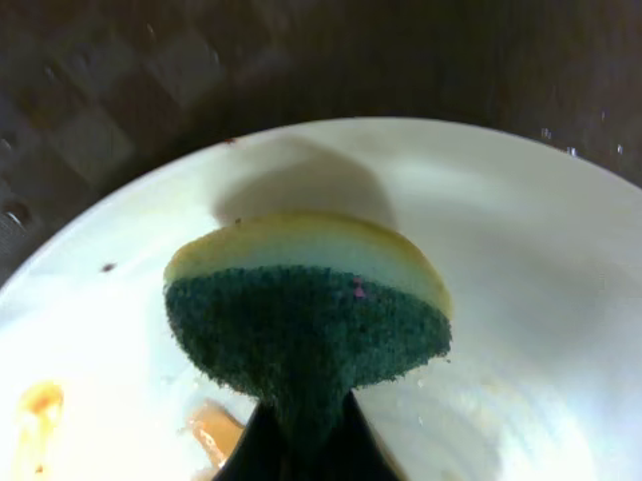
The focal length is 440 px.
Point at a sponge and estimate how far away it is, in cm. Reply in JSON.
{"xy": [309, 321], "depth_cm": 6.8}
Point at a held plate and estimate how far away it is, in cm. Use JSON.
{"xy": [578, 307], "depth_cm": 10.0}
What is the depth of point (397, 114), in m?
0.11
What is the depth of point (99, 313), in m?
0.08
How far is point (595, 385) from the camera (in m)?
0.11
